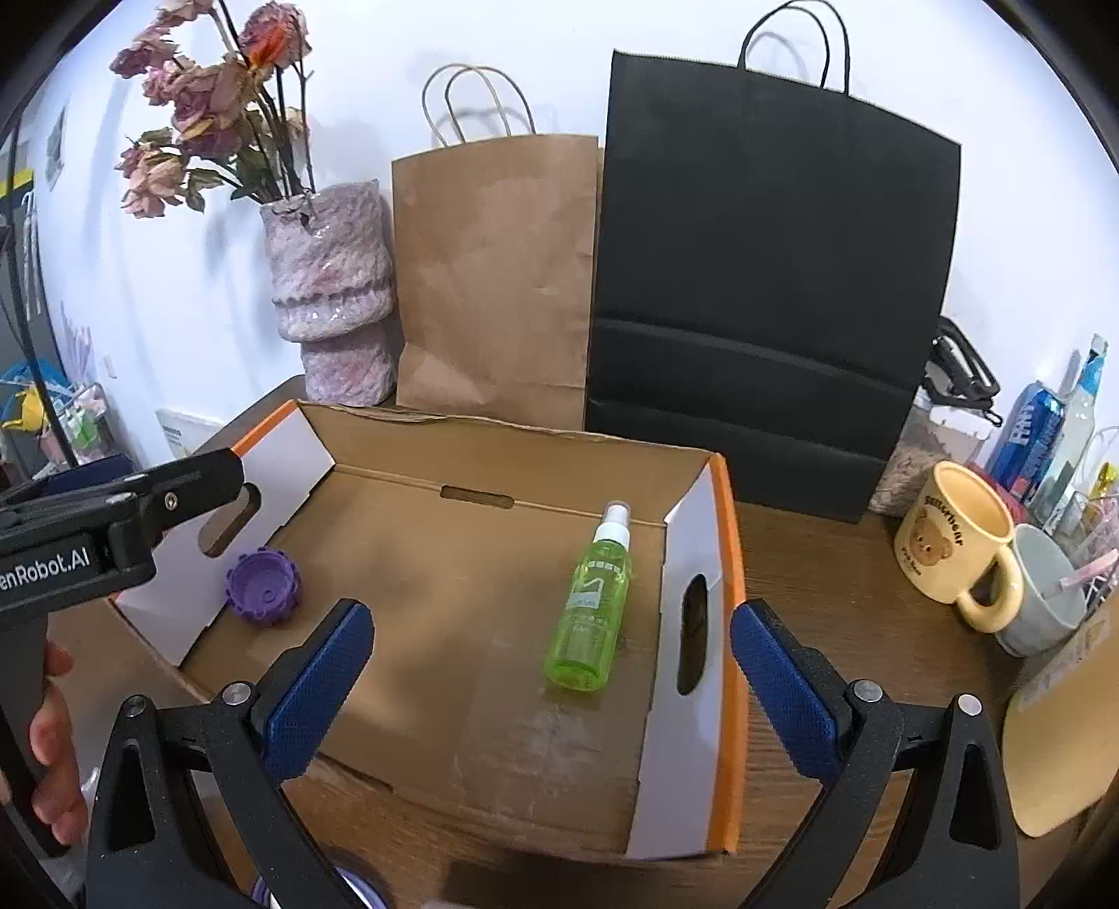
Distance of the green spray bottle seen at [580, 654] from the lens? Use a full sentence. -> The camera sees the green spray bottle seen at [580, 654] at a depth of 18.4 cm.
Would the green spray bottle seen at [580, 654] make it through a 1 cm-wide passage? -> no
